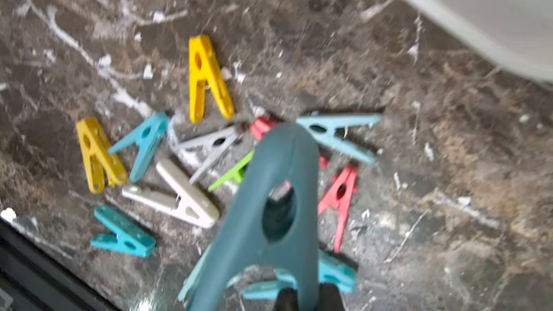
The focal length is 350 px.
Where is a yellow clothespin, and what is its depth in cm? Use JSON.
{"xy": [103, 164], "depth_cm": 26.9}
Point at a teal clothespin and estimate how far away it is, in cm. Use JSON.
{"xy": [145, 136], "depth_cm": 26.1}
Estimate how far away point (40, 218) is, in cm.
31.0
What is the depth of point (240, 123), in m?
0.25
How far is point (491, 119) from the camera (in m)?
0.21
